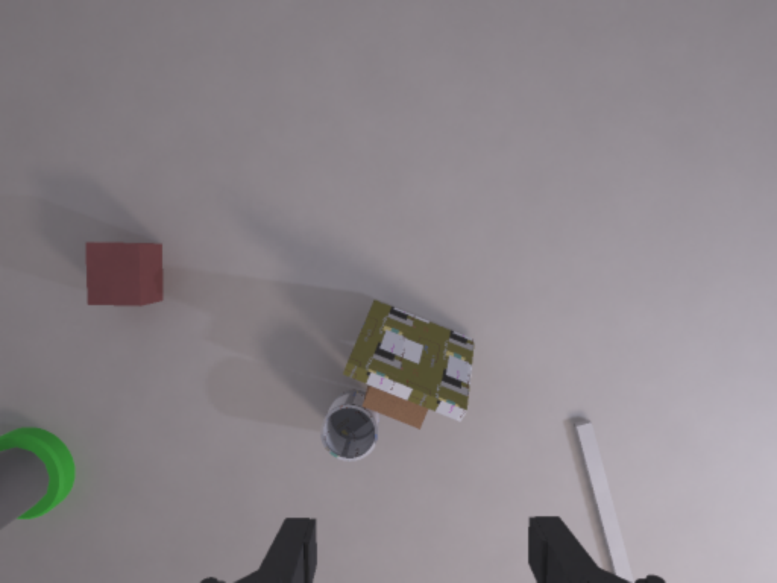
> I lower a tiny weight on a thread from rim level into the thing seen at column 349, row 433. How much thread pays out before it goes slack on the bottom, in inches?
1.9 inches
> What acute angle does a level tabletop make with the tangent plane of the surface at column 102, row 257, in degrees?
0°
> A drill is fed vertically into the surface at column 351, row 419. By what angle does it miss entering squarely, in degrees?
0°
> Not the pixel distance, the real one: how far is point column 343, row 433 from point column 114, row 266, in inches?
10.4 inches
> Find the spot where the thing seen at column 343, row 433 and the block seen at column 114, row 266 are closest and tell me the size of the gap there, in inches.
7.7 inches
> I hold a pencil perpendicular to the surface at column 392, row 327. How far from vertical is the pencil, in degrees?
62°
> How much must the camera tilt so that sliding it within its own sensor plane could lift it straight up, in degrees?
84°
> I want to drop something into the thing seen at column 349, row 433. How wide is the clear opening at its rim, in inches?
1.8 inches
